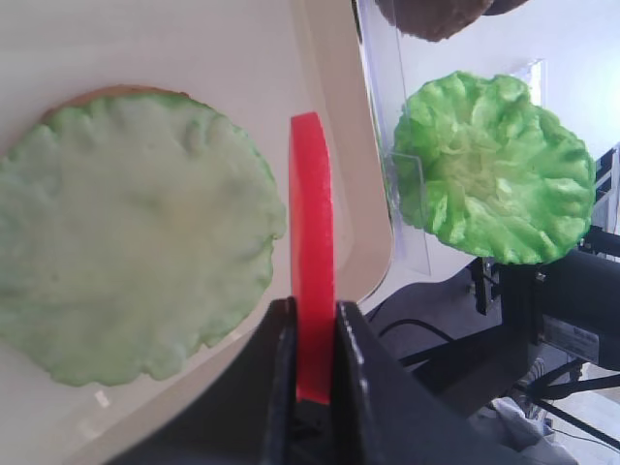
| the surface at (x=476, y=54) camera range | 32.4 centimetres |
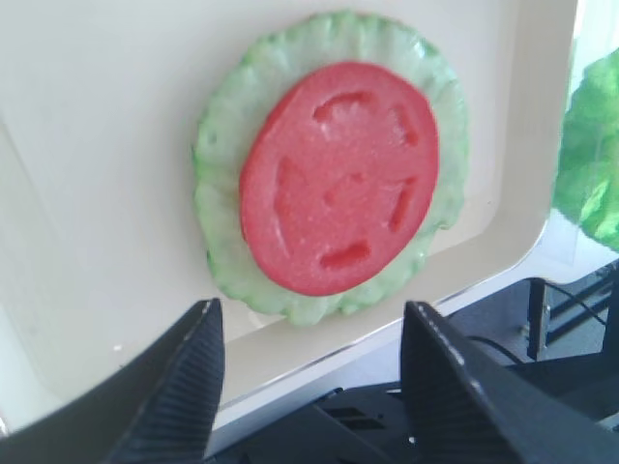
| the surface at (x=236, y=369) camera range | 19.7 centimetres |
